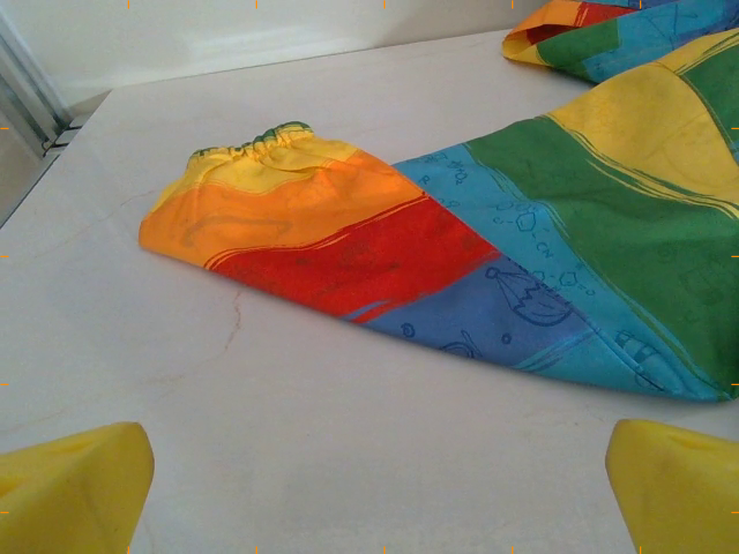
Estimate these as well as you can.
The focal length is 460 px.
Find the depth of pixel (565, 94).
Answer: 307 millimetres
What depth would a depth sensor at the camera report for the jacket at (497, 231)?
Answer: 212 millimetres
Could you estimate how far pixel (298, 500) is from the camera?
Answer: 157 millimetres
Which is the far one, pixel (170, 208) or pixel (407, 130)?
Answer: Pixel (407, 130)
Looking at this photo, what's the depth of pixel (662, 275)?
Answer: 180 millimetres
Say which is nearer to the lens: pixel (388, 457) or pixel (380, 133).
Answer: Pixel (388, 457)
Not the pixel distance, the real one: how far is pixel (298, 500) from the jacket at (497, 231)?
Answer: 141 millimetres
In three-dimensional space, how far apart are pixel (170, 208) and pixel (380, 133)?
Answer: 143 millimetres
